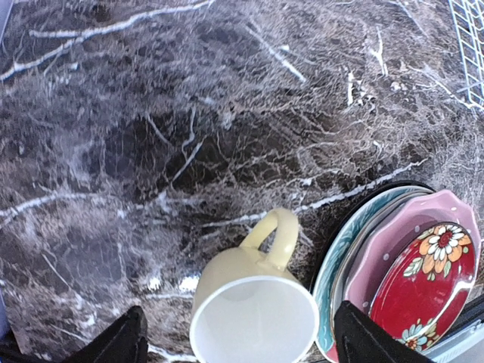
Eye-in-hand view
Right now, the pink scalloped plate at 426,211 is 204 mm from the gripper tips.
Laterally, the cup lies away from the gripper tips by 14 mm to the right.
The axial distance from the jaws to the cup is 68 mm.
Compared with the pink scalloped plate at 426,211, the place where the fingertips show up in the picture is lower.
